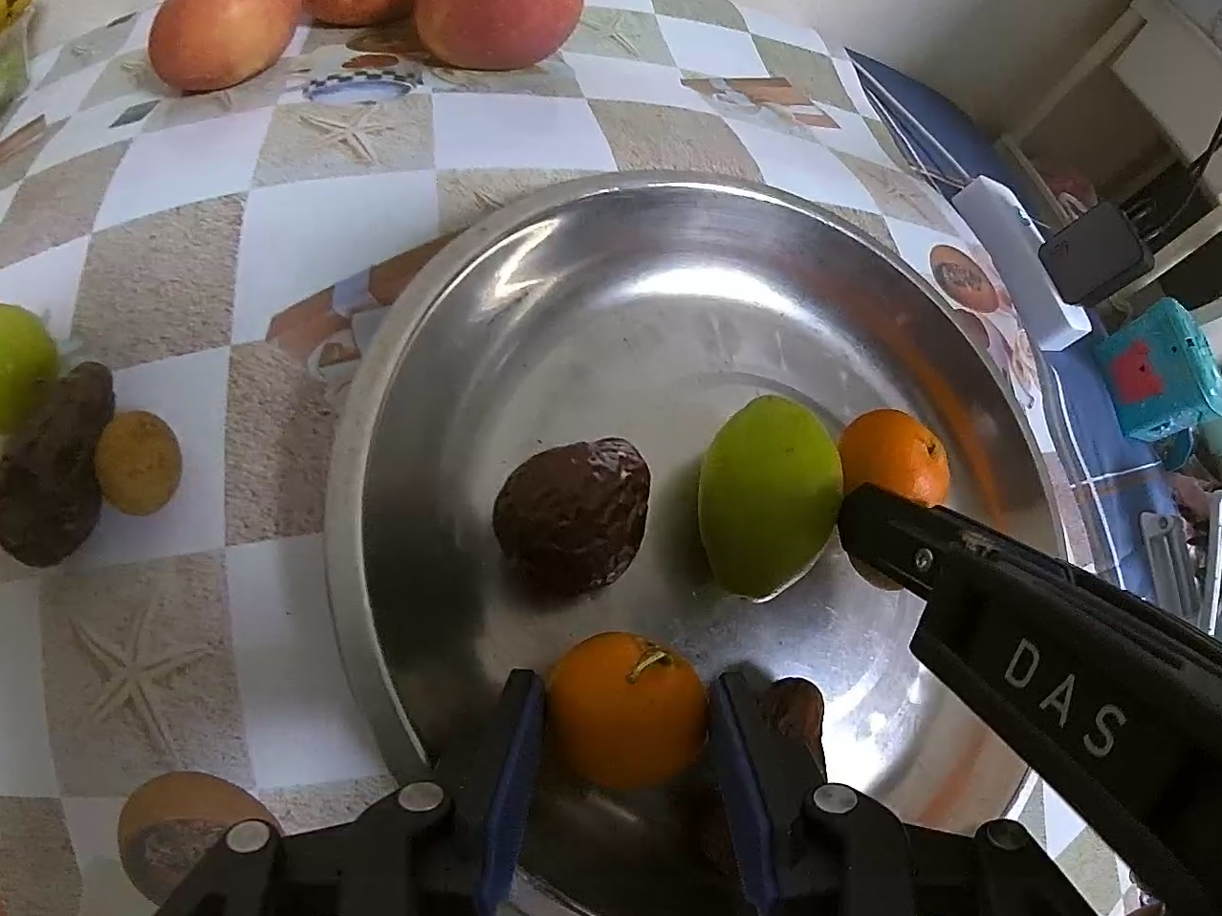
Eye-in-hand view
### If the arm must stay on the far side of the dark brown fruit at <570, 512> from the green fruit at <772, 477>, which side of the dark brown fruit at <570, 512> should it be on, left or right?
a: left
b: right
a: left

### Suppose someone exchanges the positions of the green fruit at <772, 477> and the dark brown fruit at <570, 512>; where would the green fruit at <772, 477> sit relative to the dark brown fruit at <570, 512> in the photo, left or right?
a: right
b: left
b: left

### Going from the bottom of the image toward the top, which do you get to later: the green fruit at <772, 477> or the orange at <622, 697>?
a: the green fruit
b: the orange
a: the green fruit

